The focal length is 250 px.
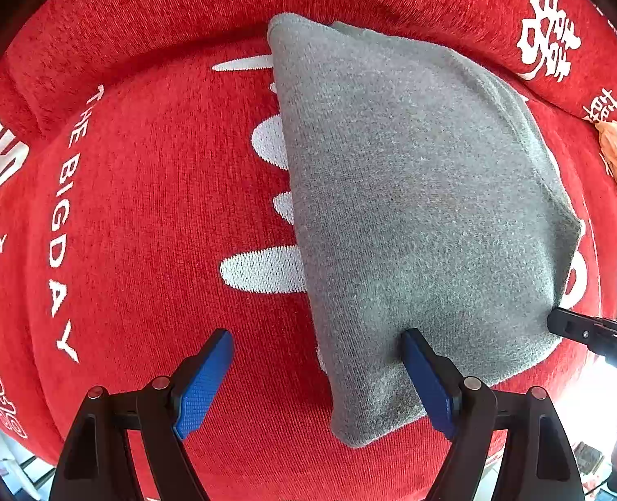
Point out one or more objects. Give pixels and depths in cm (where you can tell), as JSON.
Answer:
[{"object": "grey garment", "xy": [416, 213], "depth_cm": 11.2}, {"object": "padded ridge", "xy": [191, 25]}, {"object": "red cover", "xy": [150, 229], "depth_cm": 14.7}]

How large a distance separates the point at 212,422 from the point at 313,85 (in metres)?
0.213

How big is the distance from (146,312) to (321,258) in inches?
4.73

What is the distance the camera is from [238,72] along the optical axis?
175mm

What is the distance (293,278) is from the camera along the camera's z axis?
142 mm

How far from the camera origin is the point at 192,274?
14.1 centimetres

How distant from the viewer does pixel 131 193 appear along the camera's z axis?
152 mm

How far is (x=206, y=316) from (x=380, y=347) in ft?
0.323

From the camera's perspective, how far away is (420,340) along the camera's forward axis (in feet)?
0.306

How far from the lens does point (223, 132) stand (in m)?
0.160

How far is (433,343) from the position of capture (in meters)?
0.106

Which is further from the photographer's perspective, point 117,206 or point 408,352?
point 117,206

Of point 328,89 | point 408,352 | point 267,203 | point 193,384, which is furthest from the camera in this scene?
point 267,203

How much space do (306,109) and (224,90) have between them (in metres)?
0.102

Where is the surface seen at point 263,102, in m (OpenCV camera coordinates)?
(-0.034, -0.111, 0.165)

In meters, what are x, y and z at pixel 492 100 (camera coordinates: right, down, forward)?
(0.146, -0.124, 0.135)

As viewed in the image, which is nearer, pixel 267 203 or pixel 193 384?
pixel 193 384

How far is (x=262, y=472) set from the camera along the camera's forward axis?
120mm
